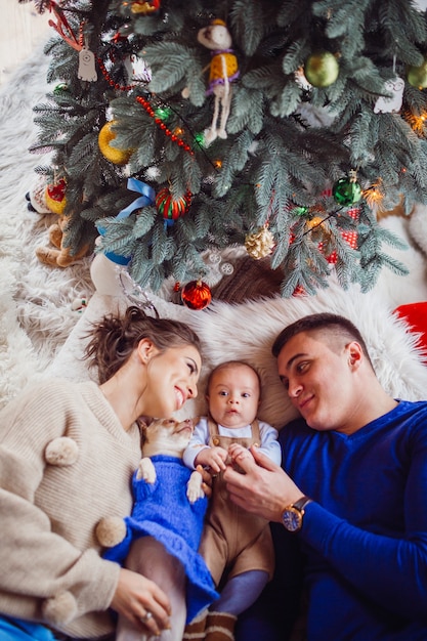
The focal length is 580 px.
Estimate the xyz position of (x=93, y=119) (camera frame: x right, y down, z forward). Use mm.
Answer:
(-342, -574, 1648)

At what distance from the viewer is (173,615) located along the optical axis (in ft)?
3.84

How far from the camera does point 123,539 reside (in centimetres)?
119

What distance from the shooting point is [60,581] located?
108cm

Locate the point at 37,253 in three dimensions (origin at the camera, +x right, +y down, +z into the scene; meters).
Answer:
(-0.65, -0.25, 2.15)

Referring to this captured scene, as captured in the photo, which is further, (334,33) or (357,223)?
(357,223)

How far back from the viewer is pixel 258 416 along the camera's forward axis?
1.59 m

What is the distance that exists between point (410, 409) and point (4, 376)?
115cm

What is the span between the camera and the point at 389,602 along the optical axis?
1176 mm

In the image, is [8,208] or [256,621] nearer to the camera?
[256,621]

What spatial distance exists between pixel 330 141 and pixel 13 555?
3.79ft

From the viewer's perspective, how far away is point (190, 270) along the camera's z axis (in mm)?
1641

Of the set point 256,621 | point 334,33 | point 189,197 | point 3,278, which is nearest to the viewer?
point 334,33

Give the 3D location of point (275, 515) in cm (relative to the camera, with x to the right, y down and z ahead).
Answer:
(14, 44, 129)

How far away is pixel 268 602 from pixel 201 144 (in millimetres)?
1095

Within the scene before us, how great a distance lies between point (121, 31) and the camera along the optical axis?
1.30 meters

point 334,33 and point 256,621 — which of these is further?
point 256,621

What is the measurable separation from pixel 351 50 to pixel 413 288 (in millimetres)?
1212

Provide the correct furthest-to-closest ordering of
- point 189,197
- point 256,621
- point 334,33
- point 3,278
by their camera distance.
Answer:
point 3,278
point 189,197
point 256,621
point 334,33

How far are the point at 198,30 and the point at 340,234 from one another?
0.65 meters

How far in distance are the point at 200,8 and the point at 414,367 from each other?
106 centimetres

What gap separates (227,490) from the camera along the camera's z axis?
1.39 metres

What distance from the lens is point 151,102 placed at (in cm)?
138
